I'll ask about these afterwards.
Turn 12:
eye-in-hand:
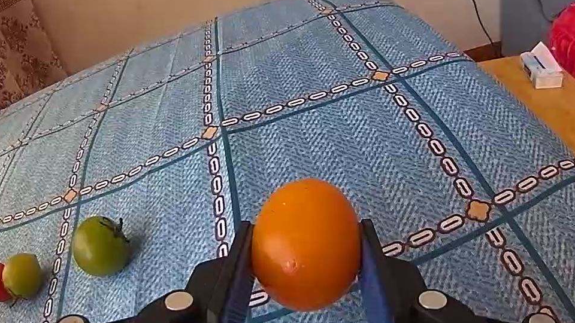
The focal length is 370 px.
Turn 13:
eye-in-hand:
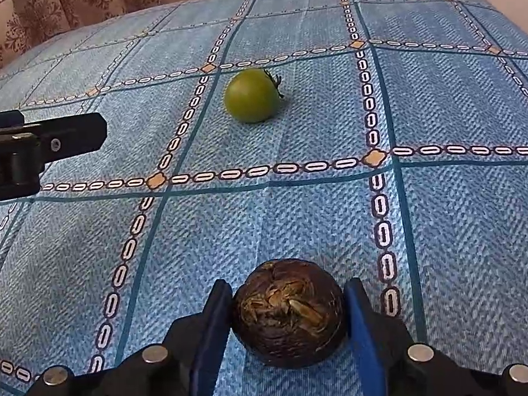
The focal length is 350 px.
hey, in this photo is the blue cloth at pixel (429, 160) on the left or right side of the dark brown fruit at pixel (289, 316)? right
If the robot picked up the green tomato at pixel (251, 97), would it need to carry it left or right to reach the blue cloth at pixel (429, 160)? right
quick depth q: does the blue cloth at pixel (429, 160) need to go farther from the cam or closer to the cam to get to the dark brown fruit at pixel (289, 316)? closer
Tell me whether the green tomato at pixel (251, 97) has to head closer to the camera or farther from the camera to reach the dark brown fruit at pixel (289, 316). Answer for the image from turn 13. closer
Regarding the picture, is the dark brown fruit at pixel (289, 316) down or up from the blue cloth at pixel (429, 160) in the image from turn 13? down
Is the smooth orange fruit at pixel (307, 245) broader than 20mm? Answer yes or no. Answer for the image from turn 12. yes
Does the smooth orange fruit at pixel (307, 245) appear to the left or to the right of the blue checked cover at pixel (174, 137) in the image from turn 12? right
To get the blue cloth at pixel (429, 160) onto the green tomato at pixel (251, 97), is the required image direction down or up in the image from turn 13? up
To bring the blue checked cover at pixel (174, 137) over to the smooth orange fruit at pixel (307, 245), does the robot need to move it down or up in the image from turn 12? down
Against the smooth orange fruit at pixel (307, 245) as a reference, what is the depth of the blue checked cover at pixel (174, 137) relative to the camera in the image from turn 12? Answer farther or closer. farther
